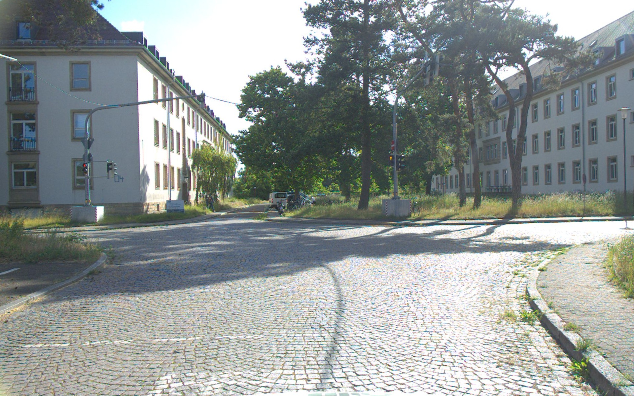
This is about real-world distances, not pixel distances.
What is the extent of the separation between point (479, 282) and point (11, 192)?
130ft

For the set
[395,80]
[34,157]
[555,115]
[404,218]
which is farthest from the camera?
[555,115]

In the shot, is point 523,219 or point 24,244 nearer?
point 24,244

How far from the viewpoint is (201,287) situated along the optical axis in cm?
891

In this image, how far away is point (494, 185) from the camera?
7490cm

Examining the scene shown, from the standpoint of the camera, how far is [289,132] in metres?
47.0

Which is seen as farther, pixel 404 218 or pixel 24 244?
pixel 404 218

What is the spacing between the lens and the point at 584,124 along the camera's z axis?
171ft

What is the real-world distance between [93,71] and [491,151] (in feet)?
181

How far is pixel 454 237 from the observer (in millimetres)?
18212

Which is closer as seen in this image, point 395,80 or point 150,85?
point 395,80

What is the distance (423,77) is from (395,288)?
17857 millimetres

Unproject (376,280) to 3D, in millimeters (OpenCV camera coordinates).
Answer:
(962, 1442, 9374)

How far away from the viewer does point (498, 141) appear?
7287 centimetres

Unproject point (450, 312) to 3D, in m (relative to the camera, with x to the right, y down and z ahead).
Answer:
(1.68, 1.47, 6.97)

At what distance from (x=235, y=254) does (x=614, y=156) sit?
4416cm

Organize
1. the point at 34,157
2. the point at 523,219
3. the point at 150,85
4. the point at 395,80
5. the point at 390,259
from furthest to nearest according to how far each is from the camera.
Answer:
1. the point at 150,85
2. the point at 34,157
3. the point at 395,80
4. the point at 523,219
5. the point at 390,259

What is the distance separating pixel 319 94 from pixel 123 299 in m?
26.4

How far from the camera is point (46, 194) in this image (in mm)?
39493

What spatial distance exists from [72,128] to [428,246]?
3316 centimetres

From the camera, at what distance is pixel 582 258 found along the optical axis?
38.0 ft

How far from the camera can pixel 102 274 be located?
1088cm

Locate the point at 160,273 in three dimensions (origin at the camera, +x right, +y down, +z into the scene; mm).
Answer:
(-3222, 1501, 10650)
